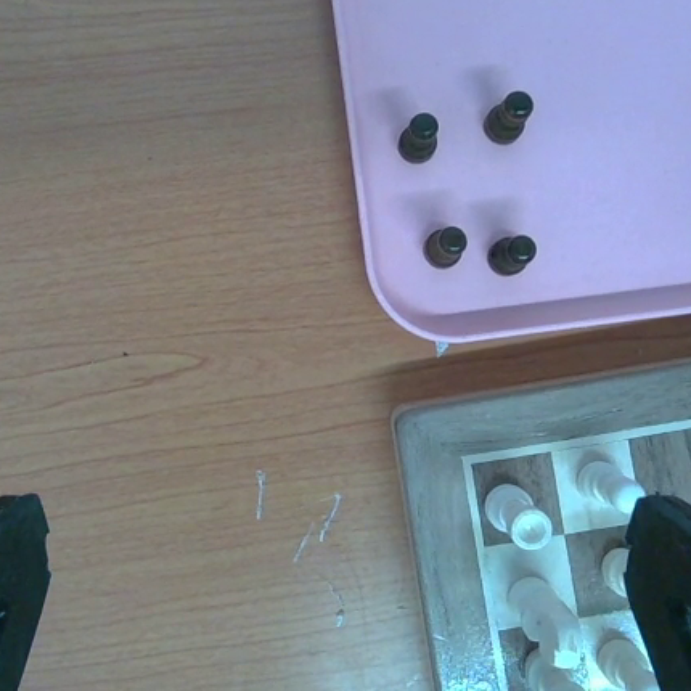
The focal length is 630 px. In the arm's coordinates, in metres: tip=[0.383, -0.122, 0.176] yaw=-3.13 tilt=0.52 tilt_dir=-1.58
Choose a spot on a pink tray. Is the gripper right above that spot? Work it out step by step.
Pink tray: pixel (677, 177)
Spot straight below the gripper: (334, 428)
Error right in the image ~ 0.144 m
Error up in the image ~ 0.103 m
Image right, in the arm's axes = (cos(yaw), sin(yaw)) = (cos(-3.13), sin(-3.13)) = (-1.000, -0.012)
Image up, in the arm's axes = (-sin(yaw), cos(yaw)) = (0.012, -1.000)
Move = error right * image right + error up * image up = 0.144 * (-1.000, -0.012) + 0.103 * (0.012, -1.000) = (-0.143, -0.105) m
Goal = tip + move = (0.383, -0.122) + (-0.143, -0.105) = (0.240, -0.227) m
Length of the move = sqrt((-0.143)**2 + (-0.105)**2) = 0.177 m
Lined up (within 0.02 m)? 0.177 >= 0.02, so no
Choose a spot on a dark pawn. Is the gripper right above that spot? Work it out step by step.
Dark pawn: pixel (505, 121)
Spot straight below the gripper: (334, 428)
Error right in the image ~ 0.067 m
Error up in the image ~ 0.120 m
Image right, in the arm's axes = (cos(yaw), sin(yaw)) = (cos(-3.13), sin(-3.13)) = (-1.000, -0.012)
Image up, in the arm's axes = (-sin(yaw), cos(yaw)) = (0.012, -1.000)
Move = error right * image right + error up * image up = 0.067 * (-1.000, -0.012) + 0.120 * (0.012, -1.000) = (-0.066, -0.121) m
Goal = tip + move = (0.383, -0.122) + (-0.066, -0.121) = (0.317, -0.243) m
Length of the move = sqrt((-0.066)**2 + (-0.121)**2) = 0.138 m
Lined up (within 0.02 m)? 0.138 >= 0.02, so no
